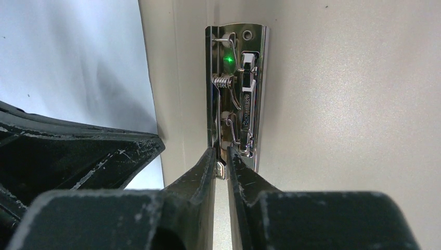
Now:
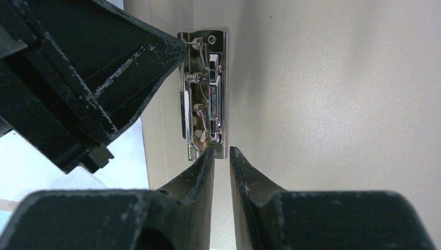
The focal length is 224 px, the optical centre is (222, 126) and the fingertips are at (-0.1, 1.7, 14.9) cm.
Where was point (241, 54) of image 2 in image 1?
[283, 54]
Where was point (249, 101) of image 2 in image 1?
[289, 111]
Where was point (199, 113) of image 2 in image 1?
[228, 123]
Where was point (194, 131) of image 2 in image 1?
[221, 143]
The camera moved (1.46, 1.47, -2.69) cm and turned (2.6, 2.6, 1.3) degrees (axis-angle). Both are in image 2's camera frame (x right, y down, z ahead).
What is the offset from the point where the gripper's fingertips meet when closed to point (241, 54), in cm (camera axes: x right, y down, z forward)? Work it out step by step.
Match in image 1: (283, 54)
Lens distortion: small
Without the rotation = (283, 54) rotated by (-2.6, -2.6, -1.3) degrees = (270, 65)
Shift in x = 270 - 241 = 29 px
Pixels from centre = 270 - 222 = 48 px
Depth = (focal length * move right - pixels from centre * move ahead) / shift = (224 * 1.46 - 48 * (-2.69)) / 29 = (327.04 - (-129.12)) / 29 = 456.16 / 29 = 15.7 cm
Right of the camera = (x - centre x) * depth / focal length = (241 - 222) * 15.7 / 224 = 1.3 cm
Down from the camera = (y - centre y) * depth / focal length = (54 - 126) * 15.7 / 224 = -5.0 cm
From the fingertips = (right, down, depth) - fingertips = (1.3, -5.0, 15.7) - (-0.1, 1.7, 14.9) = (1.4, -6.7, 0.8) cm
Is that point where the fingertips would close? no
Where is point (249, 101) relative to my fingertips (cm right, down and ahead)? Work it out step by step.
Match in image 1: (289, 111)
Lens distortion: small
Without the rotation = (289, 111) rotated by (-2.6, -2.6, -1.3) degrees = (278, 120)
Shift in x = 278 - 249 = 29 px
Pixels from centre = 278 - 222 = 56 px
Depth = (focal length * move right - pixels from centre * move ahead) / shift = (224 * 1.46 - 56 * (-2.69)) / 29 = (327.04 - (-150.64)) / 29 = 477.68 / 29 = 16.5 cm
Right of the camera = (x - centre x) * depth / focal length = (249 - 222) * 16.5 / 224 = 2.0 cm
Down from the camera = (y - centre y) * depth / focal length = (101 - 126) * 16.5 / 224 = -1.8 cm
From the fingertips = (right, down, depth) - fingertips = (2.0, -1.8, 16.5) - (-0.1, 1.7, 14.9) = (2.1, -3.5, 1.6) cm
Is that point where the fingertips would close? no
